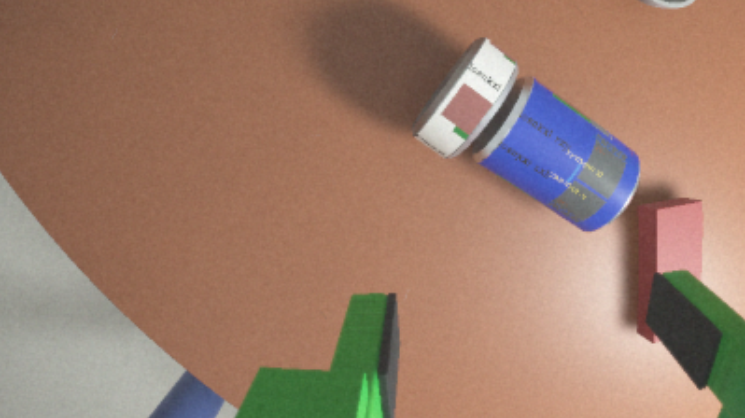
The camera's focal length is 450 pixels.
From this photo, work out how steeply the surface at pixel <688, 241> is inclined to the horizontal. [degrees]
0
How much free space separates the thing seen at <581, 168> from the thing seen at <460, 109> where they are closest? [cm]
0.8
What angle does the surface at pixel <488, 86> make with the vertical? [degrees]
83
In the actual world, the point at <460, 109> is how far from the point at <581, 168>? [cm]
9.3
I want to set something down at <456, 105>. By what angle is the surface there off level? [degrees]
21
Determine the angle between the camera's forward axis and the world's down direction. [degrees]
7
